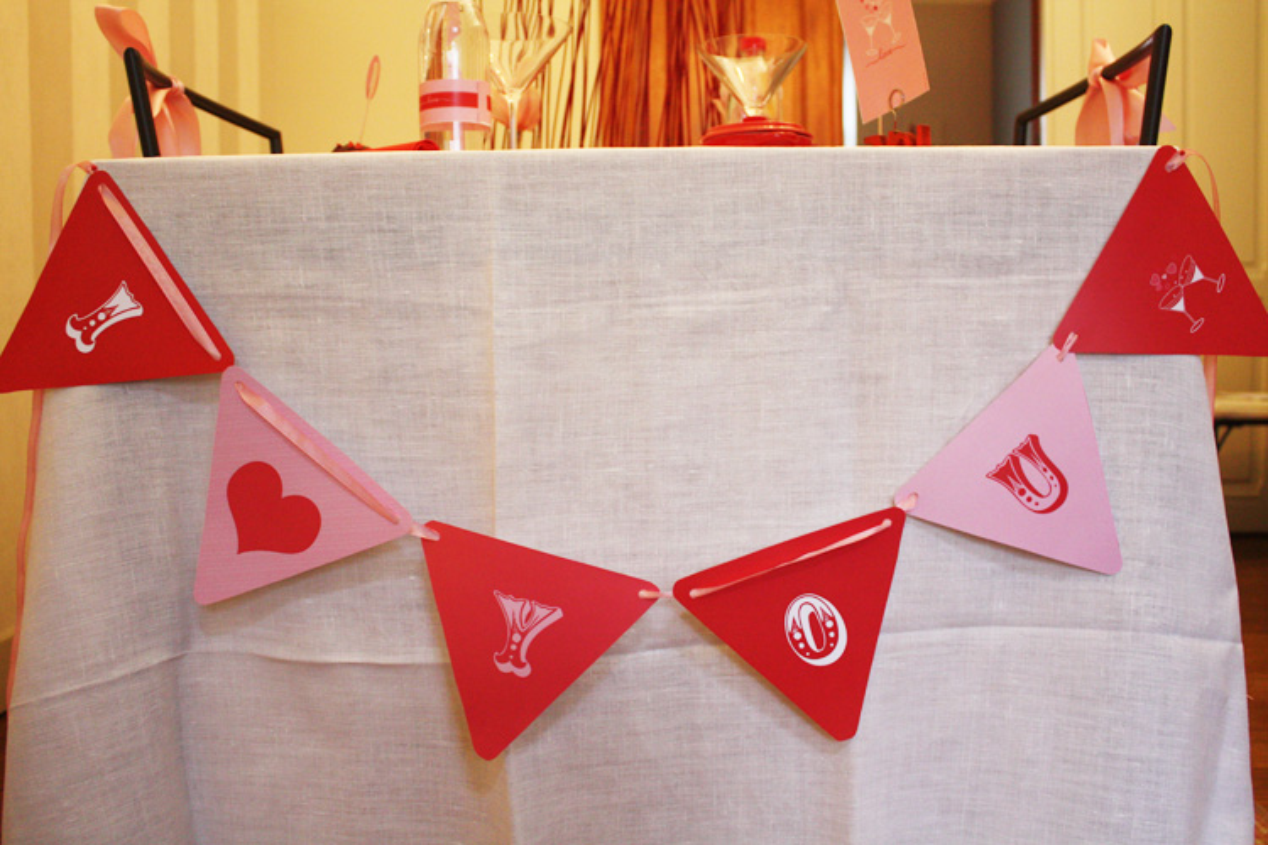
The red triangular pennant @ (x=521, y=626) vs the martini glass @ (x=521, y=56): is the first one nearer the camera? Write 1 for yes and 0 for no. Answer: 1
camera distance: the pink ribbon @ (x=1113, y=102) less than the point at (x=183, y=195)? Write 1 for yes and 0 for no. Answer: 0
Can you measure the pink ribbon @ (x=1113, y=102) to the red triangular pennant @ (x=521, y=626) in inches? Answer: About 26.1 in
